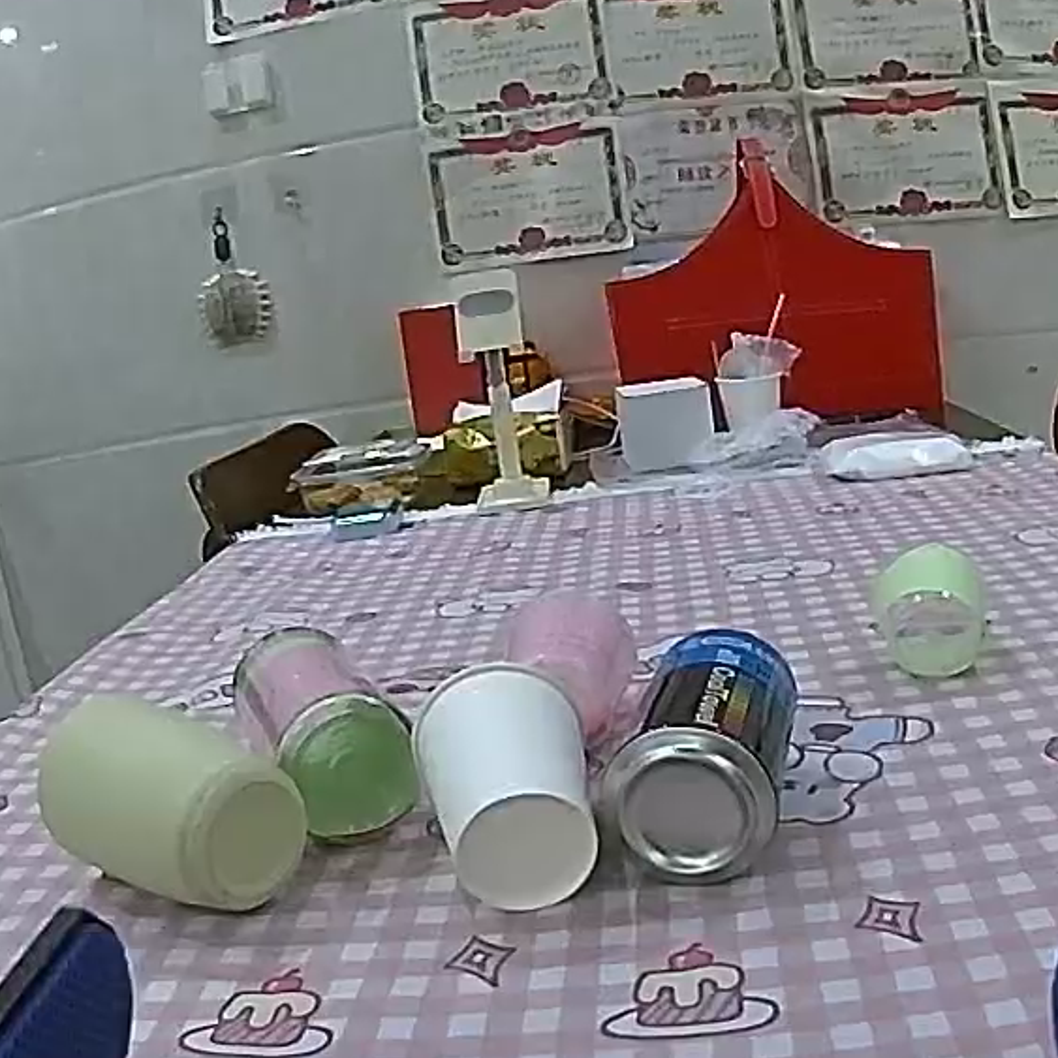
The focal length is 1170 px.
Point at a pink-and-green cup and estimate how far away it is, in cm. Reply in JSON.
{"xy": [322, 726], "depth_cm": 48.2}
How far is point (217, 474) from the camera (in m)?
1.239
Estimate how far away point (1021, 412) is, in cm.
164.2
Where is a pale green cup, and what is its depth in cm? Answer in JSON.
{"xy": [166, 803], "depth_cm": 42.3}
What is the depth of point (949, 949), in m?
0.364
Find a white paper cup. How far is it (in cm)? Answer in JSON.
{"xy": [502, 784], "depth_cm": 41.8}
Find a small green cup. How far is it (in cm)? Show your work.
Location: (923, 604)
Edge pixels: (874, 626), (986, 601)
Apparent size = √((986 − 874)² + (626 − 601)²) = 115 px
Physical size ≈ 6.0 cm
Depth = focal length × physical size ÷ apparent size = 1170 × 6.0 ÷ 115 = 61.0 cm
